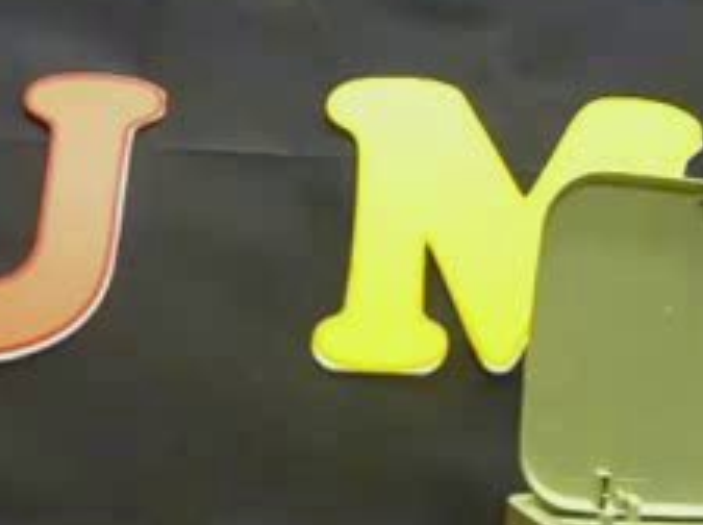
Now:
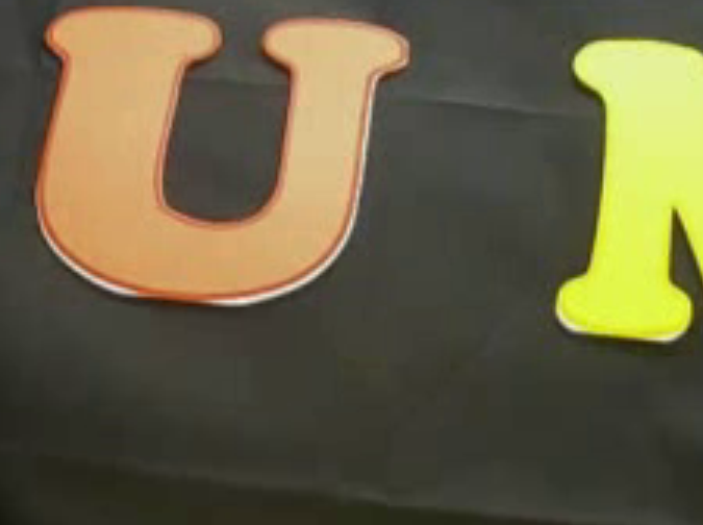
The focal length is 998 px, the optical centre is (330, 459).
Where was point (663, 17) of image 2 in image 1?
[418, 53]
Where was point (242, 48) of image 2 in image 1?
[4, 106]
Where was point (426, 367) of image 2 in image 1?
[187, 411]
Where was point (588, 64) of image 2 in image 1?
[342, 104]
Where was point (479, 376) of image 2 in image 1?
[240, 418]
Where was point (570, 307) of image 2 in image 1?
[326, 346]
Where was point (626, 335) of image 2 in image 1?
[383, 371]
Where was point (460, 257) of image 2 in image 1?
[217, 303]
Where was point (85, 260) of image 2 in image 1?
out of view
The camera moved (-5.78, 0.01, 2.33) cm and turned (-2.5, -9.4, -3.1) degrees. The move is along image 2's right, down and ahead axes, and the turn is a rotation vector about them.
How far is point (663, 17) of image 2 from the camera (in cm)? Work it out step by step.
Match in image 1: (418, 53)
Lens distortion: too large to triangulate
Depth ~ 75.6 cm
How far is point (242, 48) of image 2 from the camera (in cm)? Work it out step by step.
Match in image 1: (4, 106)
Lens distortion: too large to triangulate
Depth ~ 77.2 cm
